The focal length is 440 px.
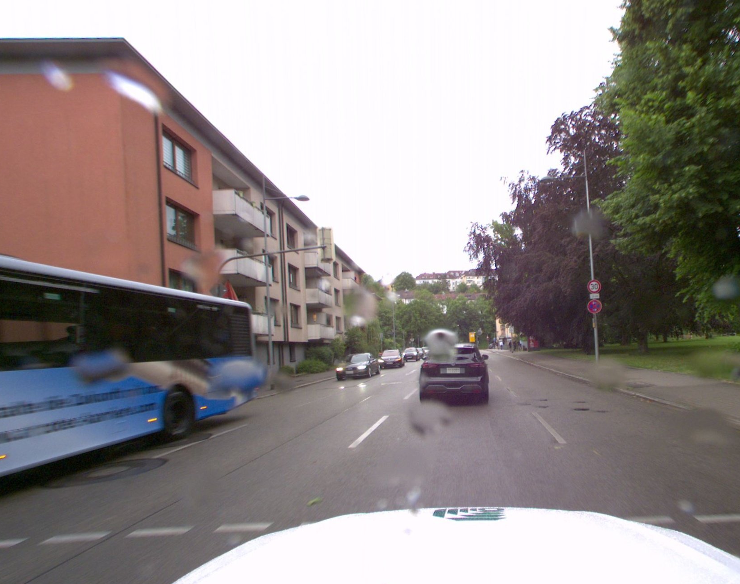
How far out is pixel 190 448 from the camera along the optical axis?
808 cm

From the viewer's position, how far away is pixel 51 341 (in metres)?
6.82

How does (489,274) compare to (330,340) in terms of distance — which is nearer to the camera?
(330,340)

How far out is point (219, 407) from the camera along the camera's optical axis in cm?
1040

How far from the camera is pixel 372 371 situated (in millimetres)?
25880

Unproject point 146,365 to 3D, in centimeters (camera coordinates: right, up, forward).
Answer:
(-378, -133, 855)

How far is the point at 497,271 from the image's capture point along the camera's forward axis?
43112mm

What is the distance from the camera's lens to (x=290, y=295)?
3223 cm

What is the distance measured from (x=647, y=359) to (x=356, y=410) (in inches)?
673

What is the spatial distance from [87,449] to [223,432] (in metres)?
2.79

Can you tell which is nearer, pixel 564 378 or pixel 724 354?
pixel 724 354

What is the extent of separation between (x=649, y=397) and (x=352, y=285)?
130 feet

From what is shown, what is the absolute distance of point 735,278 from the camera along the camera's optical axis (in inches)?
502

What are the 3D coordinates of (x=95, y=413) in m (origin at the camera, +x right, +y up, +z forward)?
(-3.97, -1.85, 7.36)

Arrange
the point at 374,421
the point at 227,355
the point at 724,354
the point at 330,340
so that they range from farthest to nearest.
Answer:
the point at 330,340 > the point at 724,354 > the point at 227,355 > the point at 374,421

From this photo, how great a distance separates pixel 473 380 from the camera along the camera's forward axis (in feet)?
33.2

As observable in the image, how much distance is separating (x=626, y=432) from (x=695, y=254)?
12128 mm

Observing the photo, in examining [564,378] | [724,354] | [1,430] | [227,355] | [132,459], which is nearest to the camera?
[1,430]

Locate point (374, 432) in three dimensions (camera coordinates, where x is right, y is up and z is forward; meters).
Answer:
(0.11, -2.46, 7.64)

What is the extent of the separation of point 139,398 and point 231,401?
2878mm

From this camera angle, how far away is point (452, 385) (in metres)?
10.2

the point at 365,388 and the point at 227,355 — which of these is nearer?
the point at 227,355

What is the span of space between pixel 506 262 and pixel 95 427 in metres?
40.4
